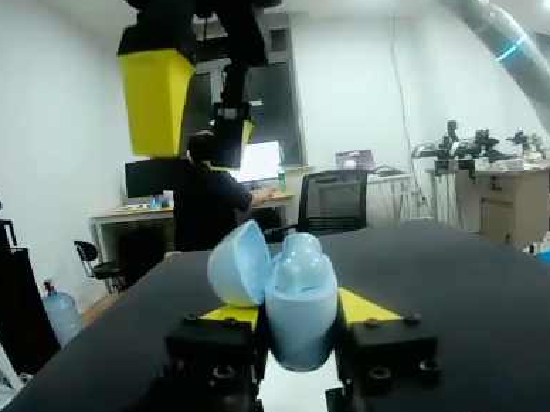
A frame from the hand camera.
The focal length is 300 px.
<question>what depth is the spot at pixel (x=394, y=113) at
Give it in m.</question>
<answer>It's about 2.63m away.</answer>
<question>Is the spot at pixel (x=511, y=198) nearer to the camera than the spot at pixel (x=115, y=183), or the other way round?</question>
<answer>The spot at pixel (x=511, y=198) is closer to the camera.</answer>
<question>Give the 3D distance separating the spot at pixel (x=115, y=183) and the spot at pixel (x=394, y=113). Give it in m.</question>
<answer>Best guess: 2.79m.</answer>
